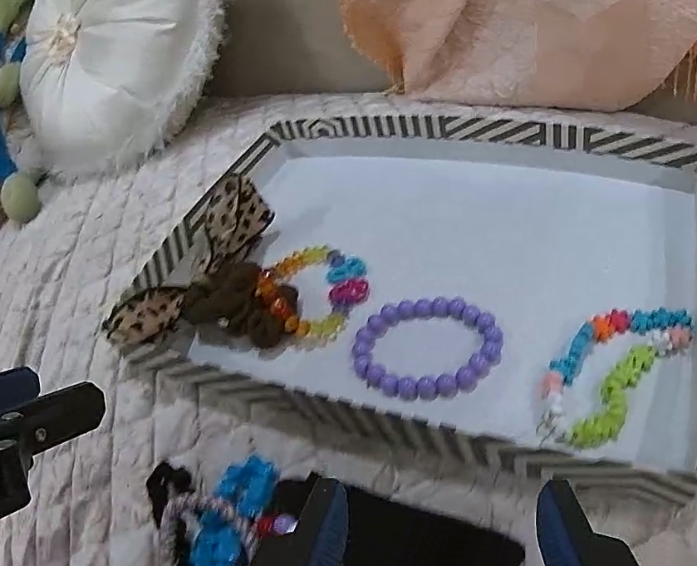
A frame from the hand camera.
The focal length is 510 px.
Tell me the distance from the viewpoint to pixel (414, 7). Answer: about 41.0 centimeters
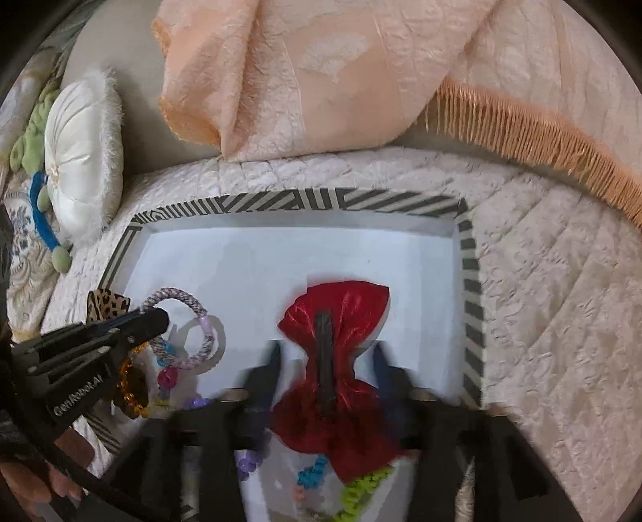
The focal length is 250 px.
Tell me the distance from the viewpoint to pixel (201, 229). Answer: about 21.8 centimeters
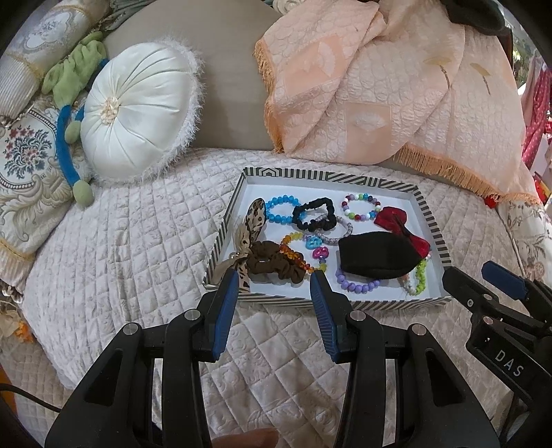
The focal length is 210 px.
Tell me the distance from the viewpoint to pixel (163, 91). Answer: about 32.7 centimeters
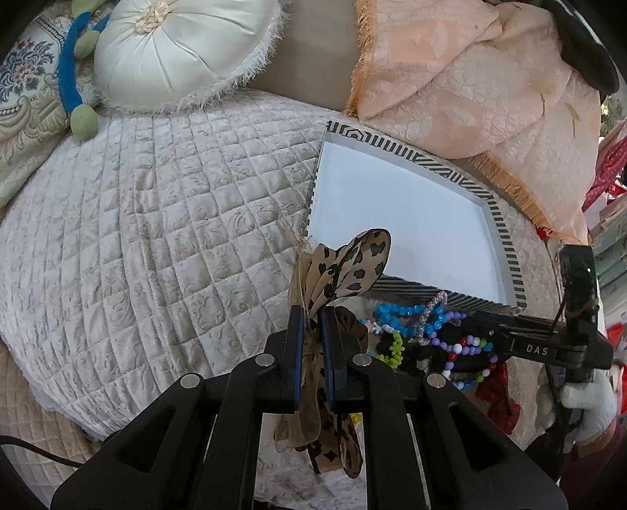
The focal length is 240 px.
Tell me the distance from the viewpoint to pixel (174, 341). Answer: about 16.3 centimeters
